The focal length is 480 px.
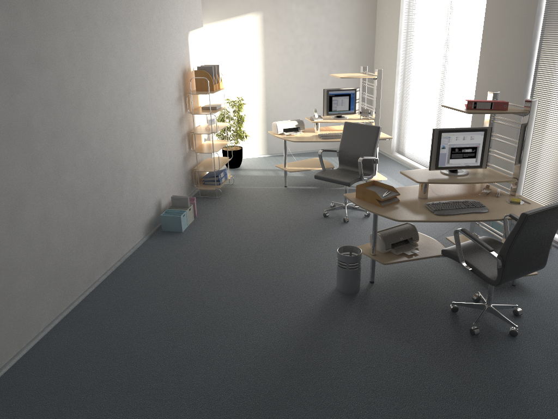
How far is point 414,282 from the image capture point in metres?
4.33

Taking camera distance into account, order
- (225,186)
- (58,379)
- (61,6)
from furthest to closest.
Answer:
(225,186), (61,6), (58,379)

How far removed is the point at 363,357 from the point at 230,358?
0.94 metres

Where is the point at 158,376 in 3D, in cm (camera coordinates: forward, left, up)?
(326, 81, -112)

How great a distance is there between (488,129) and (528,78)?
1.39m

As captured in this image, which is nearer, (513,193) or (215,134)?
(513,193)

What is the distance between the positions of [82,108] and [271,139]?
4.56m

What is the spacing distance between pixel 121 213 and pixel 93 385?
6.56ft

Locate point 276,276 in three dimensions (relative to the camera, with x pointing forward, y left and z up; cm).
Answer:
(448, 3, -62)

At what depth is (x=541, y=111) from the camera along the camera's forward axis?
16.4ft

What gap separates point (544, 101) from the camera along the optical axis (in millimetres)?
4964

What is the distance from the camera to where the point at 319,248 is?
5005 millimetres

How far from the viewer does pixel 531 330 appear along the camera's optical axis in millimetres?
3640

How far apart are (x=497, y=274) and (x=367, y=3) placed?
237 inches

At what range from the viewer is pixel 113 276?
4.55m

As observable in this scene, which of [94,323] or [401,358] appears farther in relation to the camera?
[94,323]

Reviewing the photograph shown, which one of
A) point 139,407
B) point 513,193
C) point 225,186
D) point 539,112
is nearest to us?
point 139,407

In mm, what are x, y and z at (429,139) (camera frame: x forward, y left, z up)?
(7096, -2213, 1028)

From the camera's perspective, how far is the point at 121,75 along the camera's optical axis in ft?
15.3

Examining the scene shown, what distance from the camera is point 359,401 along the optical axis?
9.85 feet

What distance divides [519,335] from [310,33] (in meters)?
5.89

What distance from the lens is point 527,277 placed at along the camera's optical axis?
437 centimetres

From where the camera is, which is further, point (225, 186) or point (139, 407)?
point (225, 186)
